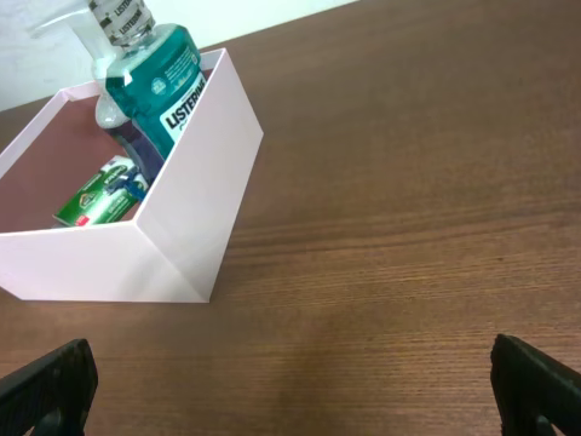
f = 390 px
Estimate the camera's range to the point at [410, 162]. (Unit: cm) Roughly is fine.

About 31 centimeters from the camera.

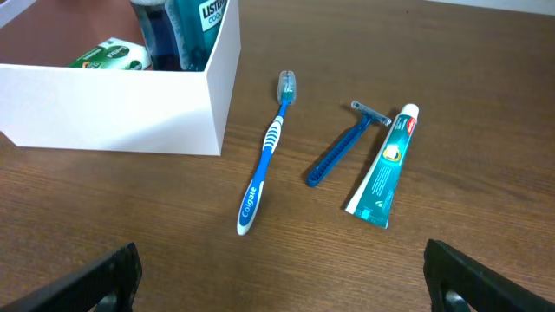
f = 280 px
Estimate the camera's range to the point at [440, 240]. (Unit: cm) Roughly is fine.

About 22 centimeters from the camera.

